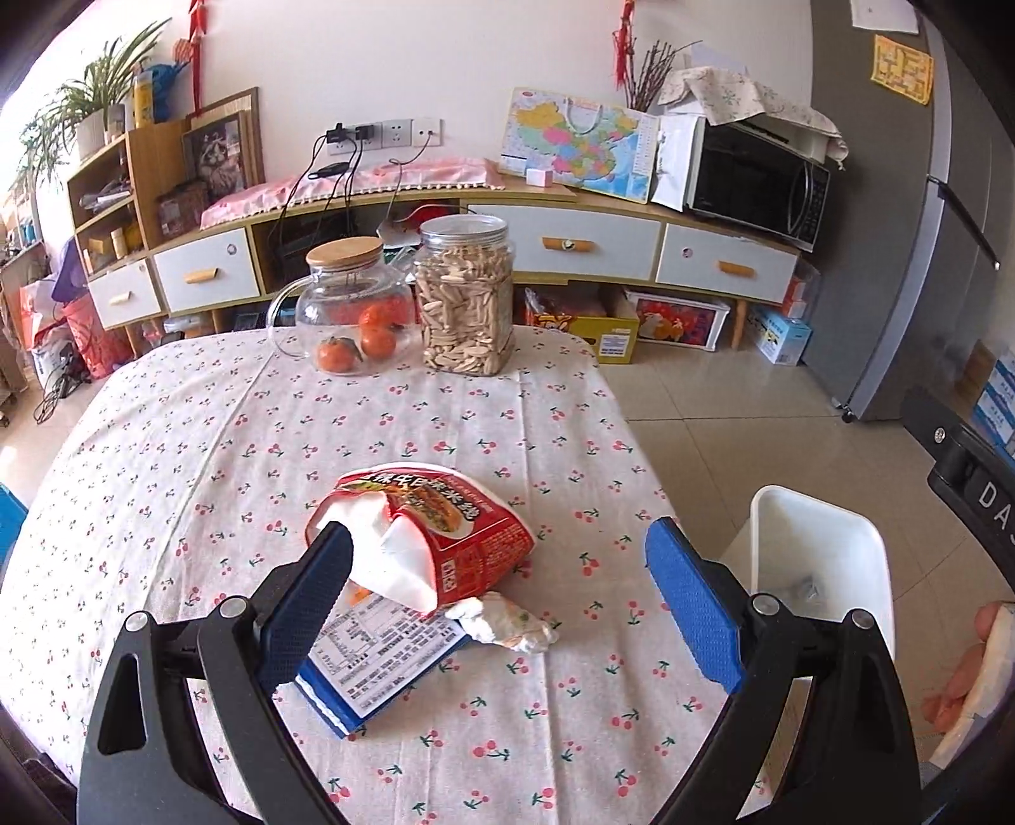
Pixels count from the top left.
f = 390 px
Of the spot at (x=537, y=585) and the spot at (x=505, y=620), the spot at (x=537, y=585) is lower.
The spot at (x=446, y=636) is 0.7 inches above the work surface.
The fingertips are 4.8 inches off the work surface.
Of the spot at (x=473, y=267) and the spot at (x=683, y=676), the spot at (x=473, y=267) is higher.
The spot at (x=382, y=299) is 2.8 inches above the work surface.
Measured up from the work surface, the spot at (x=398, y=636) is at 0.8 inches.
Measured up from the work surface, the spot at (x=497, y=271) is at 4.2 inches.
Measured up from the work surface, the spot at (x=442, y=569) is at 2.2 inches.
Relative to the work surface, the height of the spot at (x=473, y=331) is 1.9 inches.
